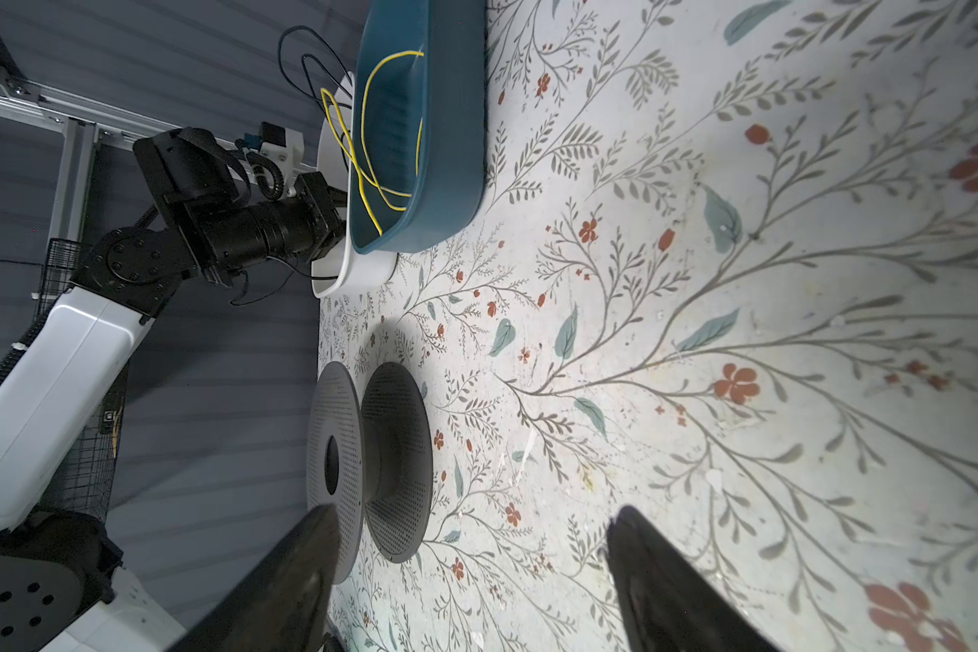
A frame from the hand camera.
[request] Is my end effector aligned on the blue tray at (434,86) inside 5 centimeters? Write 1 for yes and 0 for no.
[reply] 0
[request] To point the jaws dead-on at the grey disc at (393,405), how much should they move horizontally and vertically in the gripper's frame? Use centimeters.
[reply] Left: 8.7 centimeters and down: 18.1 centimeters
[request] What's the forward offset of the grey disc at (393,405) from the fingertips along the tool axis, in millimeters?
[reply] 265 millimeters
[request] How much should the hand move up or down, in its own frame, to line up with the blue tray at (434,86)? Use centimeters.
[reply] Up: 10.8 centimeters
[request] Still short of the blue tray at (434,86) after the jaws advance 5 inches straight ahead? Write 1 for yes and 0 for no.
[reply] 1
